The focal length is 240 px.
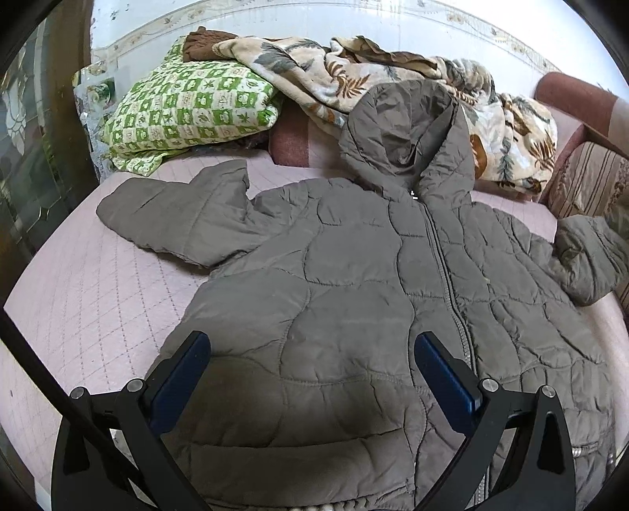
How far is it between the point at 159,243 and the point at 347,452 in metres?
0.28

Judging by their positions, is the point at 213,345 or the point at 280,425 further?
the point at 213,345

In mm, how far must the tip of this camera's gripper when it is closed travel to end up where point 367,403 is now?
70

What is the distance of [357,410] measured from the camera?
13.5 centimetres

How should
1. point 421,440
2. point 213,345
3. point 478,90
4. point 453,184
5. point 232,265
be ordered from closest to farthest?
point 421,440 → point 213,345 → point 232,265 → point 453,184 → point 478,90

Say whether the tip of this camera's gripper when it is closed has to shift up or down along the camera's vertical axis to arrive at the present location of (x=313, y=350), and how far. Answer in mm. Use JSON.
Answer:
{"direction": "down", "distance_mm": 28}

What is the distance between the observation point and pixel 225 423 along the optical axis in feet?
0.40

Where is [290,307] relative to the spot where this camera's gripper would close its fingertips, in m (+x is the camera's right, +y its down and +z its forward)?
(-0.019, 0.003, 0.067)

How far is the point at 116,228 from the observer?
1.021 feet

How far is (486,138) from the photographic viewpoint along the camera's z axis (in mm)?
418

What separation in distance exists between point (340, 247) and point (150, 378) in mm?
221

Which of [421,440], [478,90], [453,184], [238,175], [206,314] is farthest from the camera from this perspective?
[478,90]

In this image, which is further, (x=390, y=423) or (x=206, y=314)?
(x=206, y=314)

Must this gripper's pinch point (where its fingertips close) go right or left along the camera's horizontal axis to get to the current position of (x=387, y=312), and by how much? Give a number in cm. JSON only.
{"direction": "right", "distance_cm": 6.2}

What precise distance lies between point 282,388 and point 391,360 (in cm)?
8.1

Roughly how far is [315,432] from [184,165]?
0.58m

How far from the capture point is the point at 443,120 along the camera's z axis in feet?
1.23

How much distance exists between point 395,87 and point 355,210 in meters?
0.28

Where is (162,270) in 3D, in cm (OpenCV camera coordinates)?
(-18.8, 1.1, 25.9)

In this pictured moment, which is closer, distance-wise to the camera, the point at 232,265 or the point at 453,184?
the point at 232,265

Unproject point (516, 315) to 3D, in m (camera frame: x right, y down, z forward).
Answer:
(0.223, 0.059, 0.191)

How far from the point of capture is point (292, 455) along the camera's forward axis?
0.366ft

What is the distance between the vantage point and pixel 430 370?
0.09m

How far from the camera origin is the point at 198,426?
11.7cm

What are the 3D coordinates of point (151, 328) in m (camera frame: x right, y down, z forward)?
(-0.165, 0.068, 0.200)

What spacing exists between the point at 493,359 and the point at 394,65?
66.6 cm

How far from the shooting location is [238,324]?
17.9cm
